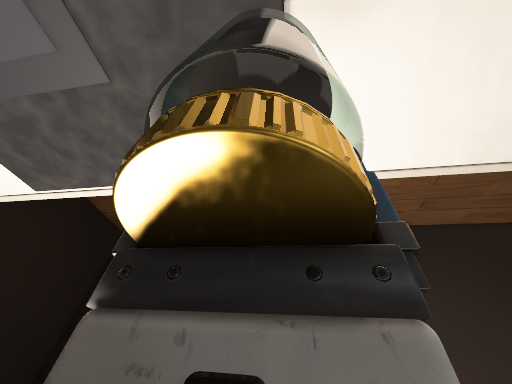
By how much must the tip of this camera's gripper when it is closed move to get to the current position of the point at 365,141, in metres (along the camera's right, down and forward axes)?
(0.179, -0.076, 0.219)

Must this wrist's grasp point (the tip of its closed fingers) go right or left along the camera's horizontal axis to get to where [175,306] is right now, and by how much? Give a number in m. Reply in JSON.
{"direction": "left", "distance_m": 0.027}

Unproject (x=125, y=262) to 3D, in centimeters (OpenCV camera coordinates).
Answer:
(-4.5, 2.4, 7.2)

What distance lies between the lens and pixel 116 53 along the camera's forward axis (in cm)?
27.4

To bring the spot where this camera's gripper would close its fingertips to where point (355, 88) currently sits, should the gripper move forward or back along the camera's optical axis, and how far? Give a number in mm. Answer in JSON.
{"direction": "forward", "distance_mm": 162}

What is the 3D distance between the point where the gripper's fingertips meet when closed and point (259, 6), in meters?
0.220

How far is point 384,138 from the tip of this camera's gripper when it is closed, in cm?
30.8

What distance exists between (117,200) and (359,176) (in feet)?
0.206

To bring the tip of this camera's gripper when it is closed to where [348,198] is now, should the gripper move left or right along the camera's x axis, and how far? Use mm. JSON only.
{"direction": "right", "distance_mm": 18}

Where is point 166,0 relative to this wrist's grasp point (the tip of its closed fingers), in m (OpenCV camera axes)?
(-0.104, -0.205, 0.102)

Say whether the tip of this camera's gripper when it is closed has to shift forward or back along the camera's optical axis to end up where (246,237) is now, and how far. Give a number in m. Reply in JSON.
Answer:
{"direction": "back", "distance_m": 0.064}

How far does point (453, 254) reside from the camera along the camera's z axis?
1.604m

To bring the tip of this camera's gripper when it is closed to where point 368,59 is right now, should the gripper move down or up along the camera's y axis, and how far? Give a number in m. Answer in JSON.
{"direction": "up", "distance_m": 0.161}

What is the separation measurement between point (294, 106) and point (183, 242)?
55mm

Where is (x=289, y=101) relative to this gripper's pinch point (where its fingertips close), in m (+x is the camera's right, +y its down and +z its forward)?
(0.004, -0.015, -0.077)

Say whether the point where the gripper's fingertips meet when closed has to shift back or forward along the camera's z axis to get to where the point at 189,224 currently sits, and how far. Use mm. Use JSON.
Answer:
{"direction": "back", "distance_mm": 67}

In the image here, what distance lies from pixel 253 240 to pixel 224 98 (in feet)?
0.139

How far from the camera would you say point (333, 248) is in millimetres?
64

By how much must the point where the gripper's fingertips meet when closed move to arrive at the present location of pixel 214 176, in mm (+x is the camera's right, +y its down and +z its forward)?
(-14, 5, -82)

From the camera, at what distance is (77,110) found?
0.336 m
